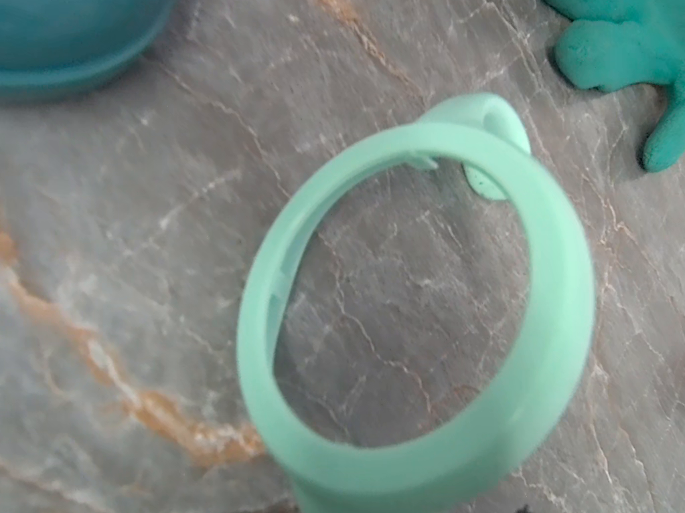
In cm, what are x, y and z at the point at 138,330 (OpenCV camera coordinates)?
(-3.9, 1.4, 9.3)

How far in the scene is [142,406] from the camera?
0.09 meters

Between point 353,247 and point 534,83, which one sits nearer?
point 353,247

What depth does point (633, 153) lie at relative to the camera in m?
0.21

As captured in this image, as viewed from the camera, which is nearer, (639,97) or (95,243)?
(95,243)

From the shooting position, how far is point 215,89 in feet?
0.36

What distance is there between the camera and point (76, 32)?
8.4cm

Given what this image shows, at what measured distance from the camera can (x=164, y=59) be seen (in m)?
0.11

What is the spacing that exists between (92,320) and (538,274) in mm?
80

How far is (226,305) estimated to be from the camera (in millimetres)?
102

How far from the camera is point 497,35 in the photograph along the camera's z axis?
17.2cm

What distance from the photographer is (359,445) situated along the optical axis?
0.364 feet

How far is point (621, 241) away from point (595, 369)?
6.2 cm

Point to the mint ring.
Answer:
(558,301)

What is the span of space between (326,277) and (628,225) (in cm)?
16.2

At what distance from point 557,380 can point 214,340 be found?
7.0 cm

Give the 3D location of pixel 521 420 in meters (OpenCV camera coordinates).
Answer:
(0.025, 0.021, 0.059)

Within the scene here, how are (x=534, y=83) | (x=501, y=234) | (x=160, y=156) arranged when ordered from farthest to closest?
(x=534, y=83) > (x=501, y=234) > (x=160, y=156)
